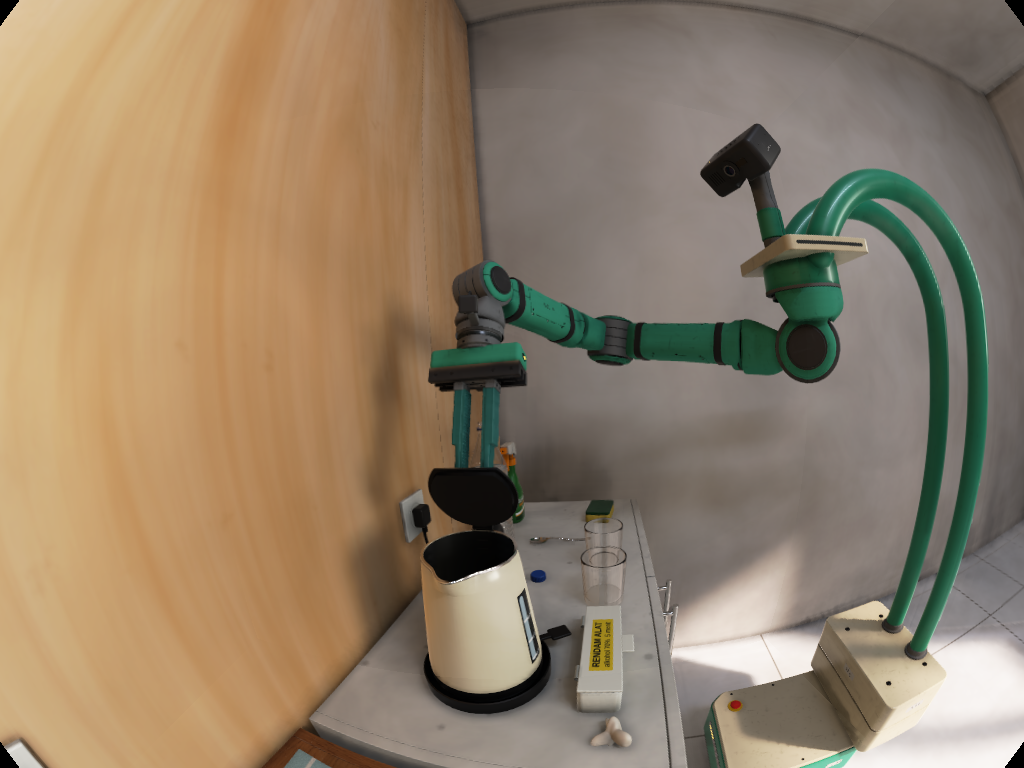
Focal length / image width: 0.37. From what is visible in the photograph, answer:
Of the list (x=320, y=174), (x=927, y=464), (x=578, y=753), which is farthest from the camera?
(x=927, y=464)

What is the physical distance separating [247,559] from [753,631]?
1.812 meters

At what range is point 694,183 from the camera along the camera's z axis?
3.694ft

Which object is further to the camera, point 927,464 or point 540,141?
point 540,141

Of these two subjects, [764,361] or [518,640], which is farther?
[764,361]

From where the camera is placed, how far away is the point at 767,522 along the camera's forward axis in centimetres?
113.4

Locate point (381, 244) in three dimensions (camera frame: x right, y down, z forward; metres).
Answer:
(-0.245, -0.262, 0.646)

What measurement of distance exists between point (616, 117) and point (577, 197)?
40.4cm

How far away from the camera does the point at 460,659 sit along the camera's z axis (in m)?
0.358

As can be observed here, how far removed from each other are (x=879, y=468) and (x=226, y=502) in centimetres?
195.8

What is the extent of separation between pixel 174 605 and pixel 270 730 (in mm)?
210

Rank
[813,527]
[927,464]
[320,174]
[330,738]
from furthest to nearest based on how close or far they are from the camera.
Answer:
[813,527] → [927,464] → [320,174] → [330,738]

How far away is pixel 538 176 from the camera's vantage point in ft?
4.111

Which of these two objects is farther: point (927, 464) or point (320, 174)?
point (927, 464)

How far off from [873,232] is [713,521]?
54.13 inches

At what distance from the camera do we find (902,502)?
0.959 m

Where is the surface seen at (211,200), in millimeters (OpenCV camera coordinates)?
(-325, -199, 281)

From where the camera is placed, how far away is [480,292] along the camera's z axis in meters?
0.525

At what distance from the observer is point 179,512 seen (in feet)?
0.783

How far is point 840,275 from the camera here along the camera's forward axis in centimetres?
101.0

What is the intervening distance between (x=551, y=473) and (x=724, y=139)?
4.771ft

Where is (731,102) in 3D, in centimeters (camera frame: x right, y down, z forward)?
(89.7, -115.0, 104.7)

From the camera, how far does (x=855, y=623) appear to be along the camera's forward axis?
24.16 inches
